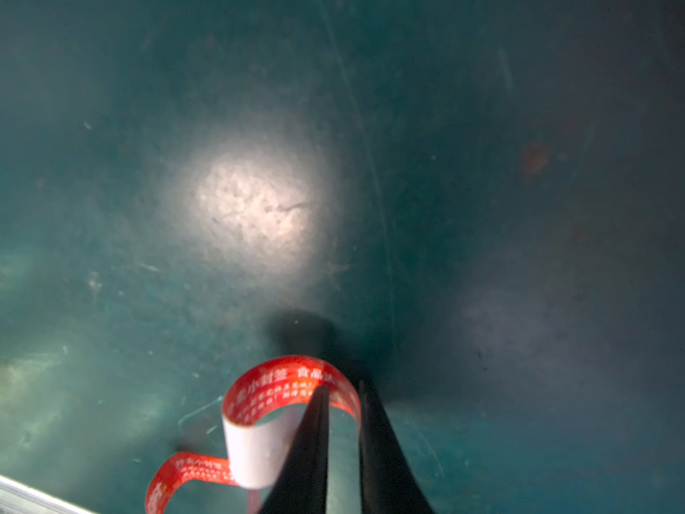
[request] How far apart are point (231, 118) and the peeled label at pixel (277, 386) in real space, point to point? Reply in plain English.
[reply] The distance is about 7 centimetres.
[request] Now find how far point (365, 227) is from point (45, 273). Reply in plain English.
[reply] They're about 10 centimetres apart.
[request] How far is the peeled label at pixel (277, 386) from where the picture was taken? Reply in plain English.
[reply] I'd say 9 centimetres.
